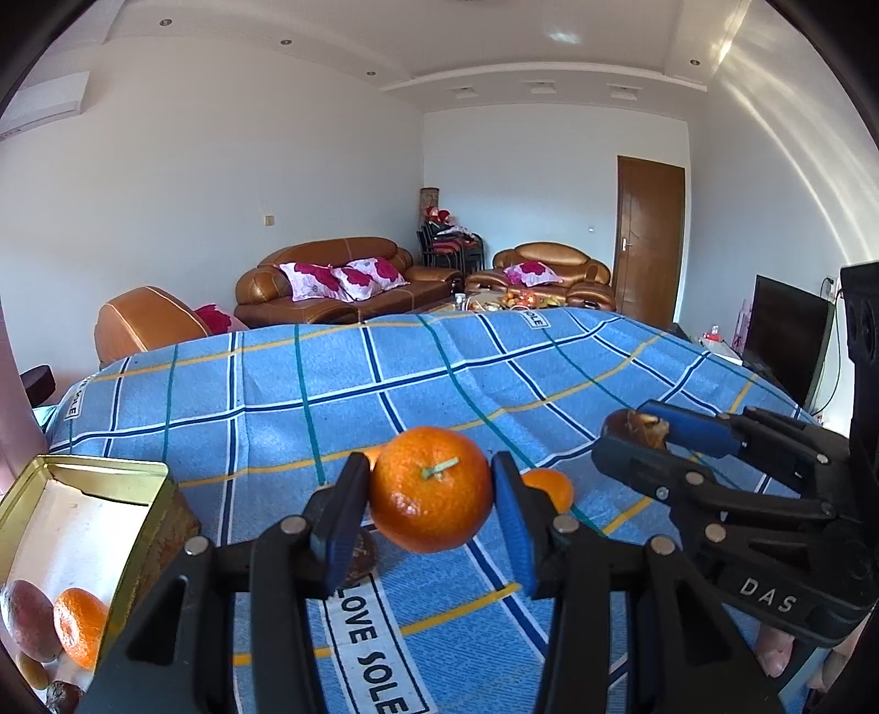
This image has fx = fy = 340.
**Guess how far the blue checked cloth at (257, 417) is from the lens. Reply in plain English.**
Its depth is about 0.287 metres.

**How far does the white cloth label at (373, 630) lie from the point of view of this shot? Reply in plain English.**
0.132 metres from the camera.

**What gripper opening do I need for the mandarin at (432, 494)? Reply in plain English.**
About 0.041 metres across.

